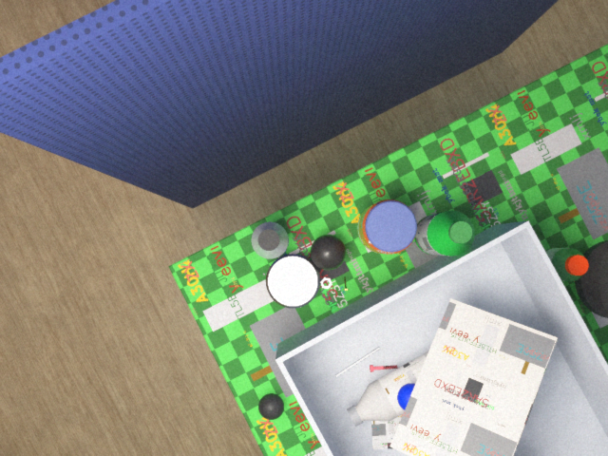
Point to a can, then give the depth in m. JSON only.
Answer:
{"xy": [293, 280], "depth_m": 1.163}

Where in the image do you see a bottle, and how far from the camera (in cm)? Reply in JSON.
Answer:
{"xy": [567, 263], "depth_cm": 110.0}

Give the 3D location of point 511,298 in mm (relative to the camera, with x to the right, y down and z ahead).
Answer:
(334, 114, 1200)

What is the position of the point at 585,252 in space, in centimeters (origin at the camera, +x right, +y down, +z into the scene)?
(45.4, 3.9, 120.0)

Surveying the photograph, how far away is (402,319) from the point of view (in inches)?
47.09

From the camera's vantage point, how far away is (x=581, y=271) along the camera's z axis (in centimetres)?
109.7

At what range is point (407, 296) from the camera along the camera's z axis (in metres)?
1.20

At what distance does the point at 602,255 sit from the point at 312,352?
0.48 meters

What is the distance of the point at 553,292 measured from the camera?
1.07 meters

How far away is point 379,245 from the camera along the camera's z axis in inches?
42.89

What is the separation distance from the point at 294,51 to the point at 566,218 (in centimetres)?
54.1

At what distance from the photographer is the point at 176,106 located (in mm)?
949

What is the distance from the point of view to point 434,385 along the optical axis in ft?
3.49

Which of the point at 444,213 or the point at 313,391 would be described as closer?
the point at 444,213

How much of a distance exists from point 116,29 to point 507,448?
742mm

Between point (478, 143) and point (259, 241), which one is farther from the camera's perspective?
point (478, 143)

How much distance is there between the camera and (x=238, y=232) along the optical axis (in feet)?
3.93

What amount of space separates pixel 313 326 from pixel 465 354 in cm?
24.0

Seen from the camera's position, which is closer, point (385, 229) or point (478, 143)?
point (385, 229)
